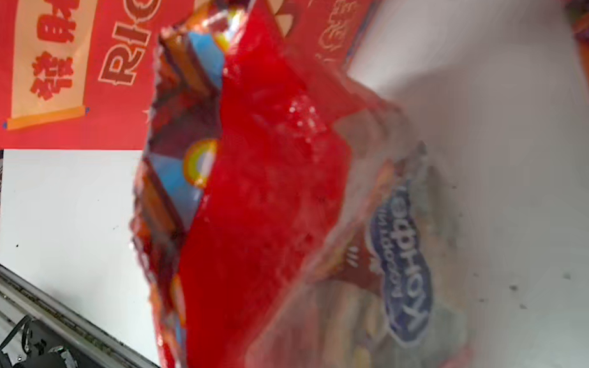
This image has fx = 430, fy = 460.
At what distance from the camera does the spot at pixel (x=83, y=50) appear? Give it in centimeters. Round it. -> The spot at pixel (x=83, y=50) sits about 14 centimeters away.
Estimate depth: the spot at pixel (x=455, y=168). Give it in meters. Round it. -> About 0.30 meters.
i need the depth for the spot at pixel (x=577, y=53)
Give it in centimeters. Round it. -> Somewhere near 27 centimeters.
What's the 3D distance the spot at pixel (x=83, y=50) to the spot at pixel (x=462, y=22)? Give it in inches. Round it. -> ~9 inches
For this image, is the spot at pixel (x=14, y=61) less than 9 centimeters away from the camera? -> No
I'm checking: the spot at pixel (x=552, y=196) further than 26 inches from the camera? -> No
